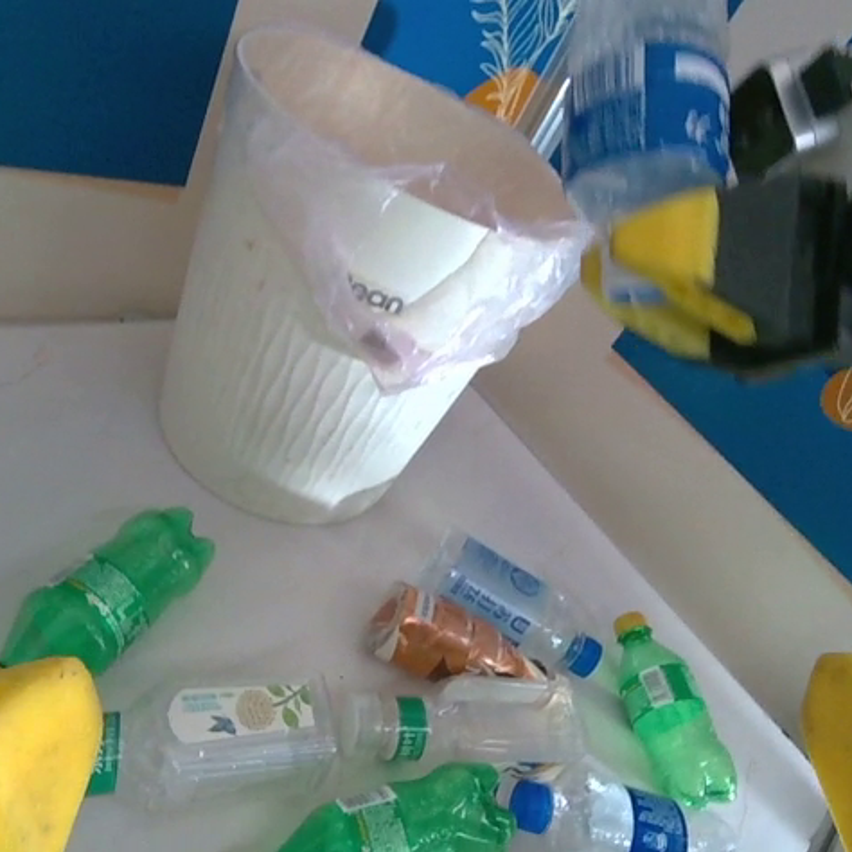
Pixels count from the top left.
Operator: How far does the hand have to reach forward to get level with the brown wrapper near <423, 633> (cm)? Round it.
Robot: Approx. 31 cm.
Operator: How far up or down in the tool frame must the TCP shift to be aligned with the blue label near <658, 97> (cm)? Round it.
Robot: The gripper should go 7 cm up.
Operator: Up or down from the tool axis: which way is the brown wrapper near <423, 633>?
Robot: Move the gripper down.
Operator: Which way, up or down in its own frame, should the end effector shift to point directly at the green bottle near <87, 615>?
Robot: It's down.
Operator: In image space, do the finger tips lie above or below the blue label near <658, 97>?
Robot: The finger tips appear below the blue label near <658, 97> in the photo.
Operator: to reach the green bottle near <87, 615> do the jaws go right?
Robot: no
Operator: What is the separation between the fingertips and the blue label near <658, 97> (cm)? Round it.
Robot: About 24 cm from the blue label near <658, 97>.
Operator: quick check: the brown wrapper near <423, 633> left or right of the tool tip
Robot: I'm going with left.
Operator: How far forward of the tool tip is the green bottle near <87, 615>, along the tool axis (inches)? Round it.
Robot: Approximately 9 in.
